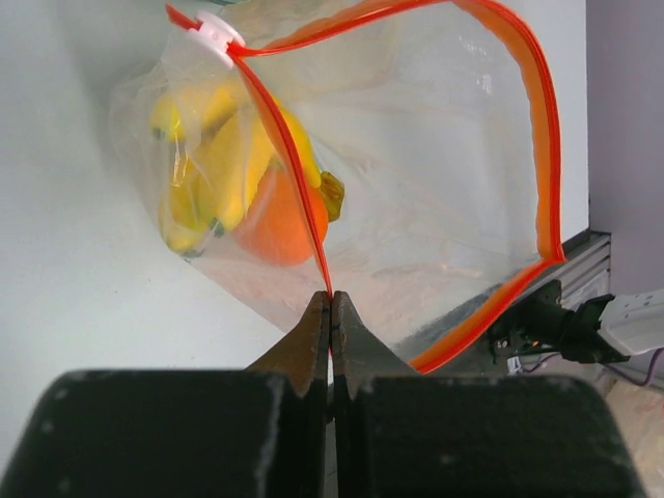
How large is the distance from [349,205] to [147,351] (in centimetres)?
23.2

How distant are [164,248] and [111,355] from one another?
0.091 meters

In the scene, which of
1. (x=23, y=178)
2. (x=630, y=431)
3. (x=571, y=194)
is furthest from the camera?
(x=630, y=431)

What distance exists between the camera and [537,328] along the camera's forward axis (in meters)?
0.608

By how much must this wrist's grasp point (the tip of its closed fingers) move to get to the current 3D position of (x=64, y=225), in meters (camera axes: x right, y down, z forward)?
(-0.187, -0.036, 0.131)

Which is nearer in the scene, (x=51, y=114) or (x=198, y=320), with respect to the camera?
(x=51, y=114)

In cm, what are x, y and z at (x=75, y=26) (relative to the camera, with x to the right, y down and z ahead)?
(-17.5, -15.2, 27.0)

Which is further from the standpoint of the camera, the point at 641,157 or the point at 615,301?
the point at 641,157

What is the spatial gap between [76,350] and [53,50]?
20.7 cm

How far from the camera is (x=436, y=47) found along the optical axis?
460mm

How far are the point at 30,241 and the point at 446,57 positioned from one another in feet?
1.475

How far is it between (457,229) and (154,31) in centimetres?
39.7

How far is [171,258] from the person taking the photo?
0.326 m

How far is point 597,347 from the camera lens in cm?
52.9

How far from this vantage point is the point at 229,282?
350mm

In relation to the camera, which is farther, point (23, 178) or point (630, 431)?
point (630, 431)

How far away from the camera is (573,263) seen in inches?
28.78

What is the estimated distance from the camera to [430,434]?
32mm

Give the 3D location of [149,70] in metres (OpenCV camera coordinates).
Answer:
(-0.138, -0.135, 0.299)

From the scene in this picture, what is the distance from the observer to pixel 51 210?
10.82 inches

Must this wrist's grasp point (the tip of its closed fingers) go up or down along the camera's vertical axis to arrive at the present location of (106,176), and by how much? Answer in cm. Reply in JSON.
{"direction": "up", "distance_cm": 7.2}

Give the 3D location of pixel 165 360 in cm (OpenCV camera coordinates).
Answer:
(-14.1, 8.9, 33.3)

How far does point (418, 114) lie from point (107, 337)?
38.4cm

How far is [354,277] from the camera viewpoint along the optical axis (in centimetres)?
44.0

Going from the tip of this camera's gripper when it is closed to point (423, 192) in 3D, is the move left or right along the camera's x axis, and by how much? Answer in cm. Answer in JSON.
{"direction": "right", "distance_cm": 10.8}

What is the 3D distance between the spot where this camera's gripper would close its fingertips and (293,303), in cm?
24.3

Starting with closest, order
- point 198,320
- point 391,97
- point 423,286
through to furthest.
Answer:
point 198,320 < point 391,97 < point 423,286
